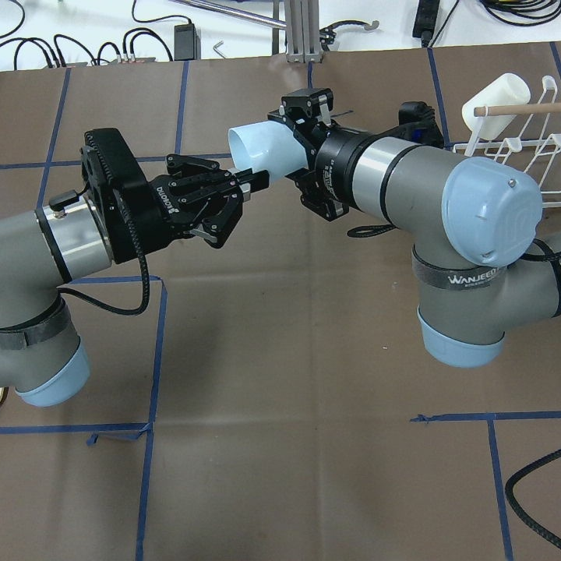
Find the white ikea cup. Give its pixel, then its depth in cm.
(506, 89), 81.7 cm
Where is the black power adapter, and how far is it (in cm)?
(187, 42), 120.2 cm
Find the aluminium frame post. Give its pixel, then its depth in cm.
(302, 16), 97.1 cm
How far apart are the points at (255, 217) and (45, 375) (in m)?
0.48
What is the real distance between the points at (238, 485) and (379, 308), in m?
0.34
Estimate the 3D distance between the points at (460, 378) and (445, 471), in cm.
13.5
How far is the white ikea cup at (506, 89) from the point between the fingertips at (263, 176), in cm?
44.3
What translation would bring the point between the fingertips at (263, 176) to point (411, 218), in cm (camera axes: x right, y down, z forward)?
13.2, 6.5, -15.9
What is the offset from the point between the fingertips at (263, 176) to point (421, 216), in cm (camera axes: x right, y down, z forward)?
13.7, 6.5, -16.9
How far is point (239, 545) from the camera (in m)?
0.72
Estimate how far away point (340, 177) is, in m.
0.51
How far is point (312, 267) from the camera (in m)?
0.89
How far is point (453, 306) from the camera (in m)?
0.46
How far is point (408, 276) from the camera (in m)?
0.87
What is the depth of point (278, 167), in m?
0.61
